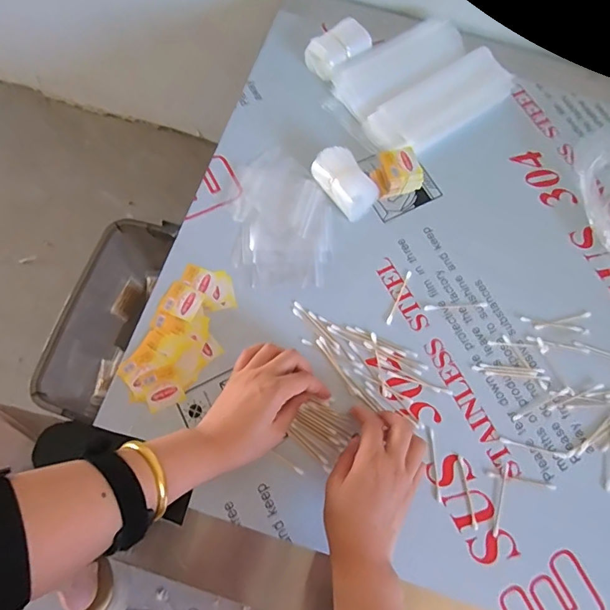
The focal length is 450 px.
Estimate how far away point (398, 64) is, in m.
0.601
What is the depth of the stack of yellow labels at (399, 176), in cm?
55.7
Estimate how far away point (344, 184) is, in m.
0.536
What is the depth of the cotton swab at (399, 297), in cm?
52.9
